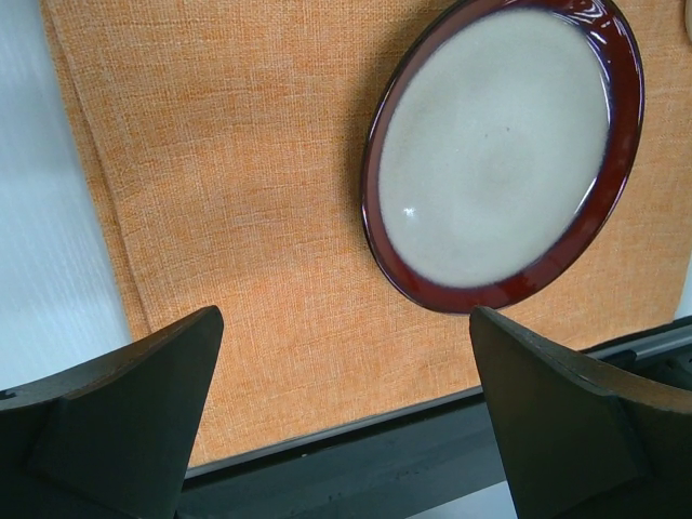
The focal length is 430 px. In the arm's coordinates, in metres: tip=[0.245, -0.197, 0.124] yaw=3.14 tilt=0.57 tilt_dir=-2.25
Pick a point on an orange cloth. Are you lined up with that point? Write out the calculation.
Orange cloth: at (220, 114)
Spot straight below the gripper: (275, 220)
Gap right in the image ~ -0.023 m
Gap up in the image ~ 0.058 m
Image right, in the arm's axes = (cos(yaw), sin(yaw)) = (cos(3.14), sin(3.14)) = (-1.000, 0.002)
Image up, in the arm's axes = (-sin(yaw), cos(yaw)) = (-0.002, -1.000)
Move = gap right * image right + gap up * image up = -0.023 * (-1.000, 0.002) + 0.058 * (-0.002, -1.000) = (0.023, -0.058) m
New position = tip + move = (0.245, -0.197) + (0.023, -0.058) = (0.268, -0.255) m
Length of the move = sqrt(0.023**2 + (-0.058)**2) = 0.062 m
Lined up (within 0.02 m)? 0.062 >= 0.02, so no
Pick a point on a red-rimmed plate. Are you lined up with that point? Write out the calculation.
Red-rimmed plate: at (457, 159)
Spot straight below the gripper: (275, 220)
Gap right in the image ~ 0.110 m
Gap up in the image ~ 0.026 m
Image right, in the arm's axes = (cos(yaw), sin(yaw)) = (cos(3.14), sin(3.14)) = (-1.000, 0.002)
Image up, in the arm's axes = (-sin(yaw), cos(yaw)) = (-0.002, -1.000)
Move = gap right * image right + gap up * image up = 0.110 * (-1.000, 0.002) + 0.026 * (-0.002, -1.000) = (-0.110, -0.026) m
New position = tip + move = (0.245, -0.197) + (-0.110, -0.026) = (0.135, -0.223) m
Length of the move = sqrt((-0.110)**2 + (-0.026)**2) = 0.113 m
Lined up (within 0.02 m)? 0.113 >= 0.02, so no
